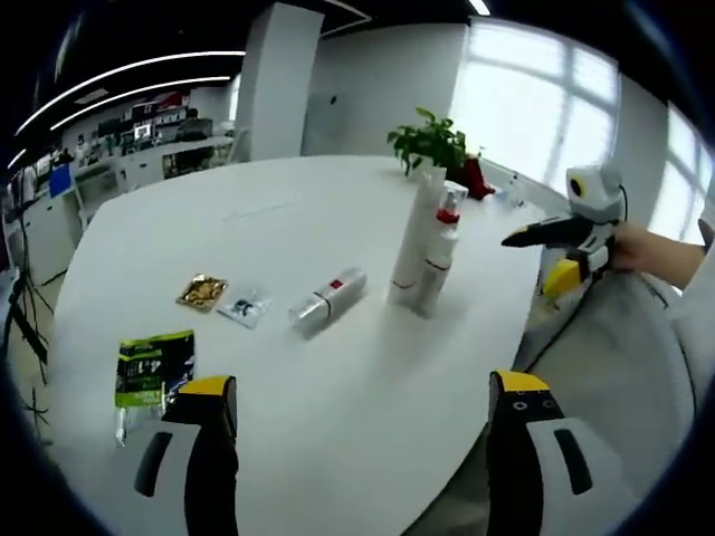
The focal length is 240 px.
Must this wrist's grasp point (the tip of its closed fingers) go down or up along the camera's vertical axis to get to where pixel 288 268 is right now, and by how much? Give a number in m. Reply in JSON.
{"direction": "up", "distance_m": 0.049}

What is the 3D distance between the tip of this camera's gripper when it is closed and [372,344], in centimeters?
14.7

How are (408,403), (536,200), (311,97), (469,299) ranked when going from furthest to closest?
1. (311,97)
2. (536,200)
3. (469,299)
4. (408,403)

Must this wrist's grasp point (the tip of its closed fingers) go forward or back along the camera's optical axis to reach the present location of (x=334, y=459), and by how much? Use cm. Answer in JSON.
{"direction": "forward", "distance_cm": 2.7}

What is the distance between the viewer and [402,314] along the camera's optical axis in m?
0.313

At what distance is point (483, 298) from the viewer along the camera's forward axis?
1.212 ft

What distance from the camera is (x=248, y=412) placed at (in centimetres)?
17.1

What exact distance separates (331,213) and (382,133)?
259.3 cm

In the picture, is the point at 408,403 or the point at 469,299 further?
the point at 469,299

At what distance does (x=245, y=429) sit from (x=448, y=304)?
315 millimetres

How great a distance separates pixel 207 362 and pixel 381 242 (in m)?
0.370

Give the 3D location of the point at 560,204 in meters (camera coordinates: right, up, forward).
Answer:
(1.850, 0.589, 1.583)

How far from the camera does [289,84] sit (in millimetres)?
2124

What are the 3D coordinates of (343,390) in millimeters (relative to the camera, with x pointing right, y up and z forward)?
(-19, -121, 212)

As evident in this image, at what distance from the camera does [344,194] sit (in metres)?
0.682

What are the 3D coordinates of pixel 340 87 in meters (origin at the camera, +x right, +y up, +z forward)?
(-0.323, 2.594, 2.680)

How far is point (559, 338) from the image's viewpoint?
0.227 meters

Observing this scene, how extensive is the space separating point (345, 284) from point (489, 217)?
0.733 metres

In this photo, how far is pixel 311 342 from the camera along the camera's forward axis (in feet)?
0.834

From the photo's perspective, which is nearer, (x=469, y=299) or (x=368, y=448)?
(x=368, y=448)

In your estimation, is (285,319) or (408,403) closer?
(408,403)

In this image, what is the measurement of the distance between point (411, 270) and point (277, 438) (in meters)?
0.240

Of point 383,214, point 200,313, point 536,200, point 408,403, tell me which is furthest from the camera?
point 536,200

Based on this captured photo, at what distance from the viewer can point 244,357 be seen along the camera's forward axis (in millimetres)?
218

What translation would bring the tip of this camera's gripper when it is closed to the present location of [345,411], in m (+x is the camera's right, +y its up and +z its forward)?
(-0.013, -0.084, 0.068)

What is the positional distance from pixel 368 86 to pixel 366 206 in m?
2.849

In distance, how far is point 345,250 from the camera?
42.6 centimetres
